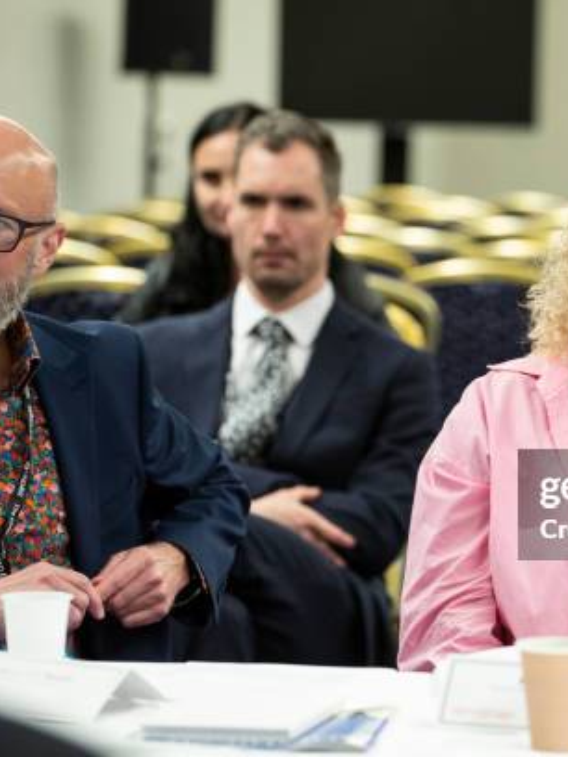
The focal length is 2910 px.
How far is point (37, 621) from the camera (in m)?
3.205
